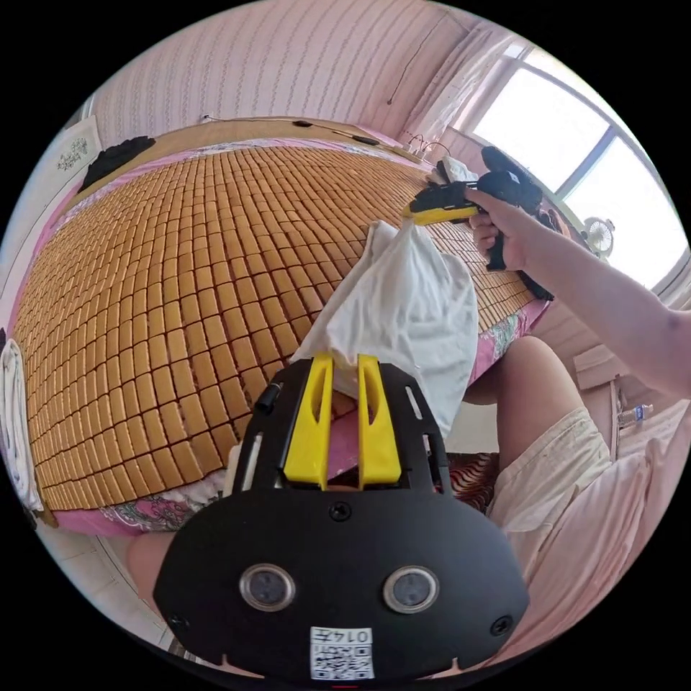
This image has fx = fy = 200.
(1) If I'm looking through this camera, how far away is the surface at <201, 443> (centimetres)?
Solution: 14.8 centimetres
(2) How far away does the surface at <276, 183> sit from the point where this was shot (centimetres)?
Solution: 34.3 centimetres
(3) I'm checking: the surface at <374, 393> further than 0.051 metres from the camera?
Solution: yes
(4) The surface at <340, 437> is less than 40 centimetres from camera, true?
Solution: yes
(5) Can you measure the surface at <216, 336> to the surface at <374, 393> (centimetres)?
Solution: 18.6 centimetres
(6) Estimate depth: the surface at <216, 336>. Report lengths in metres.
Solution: 0.191 metres
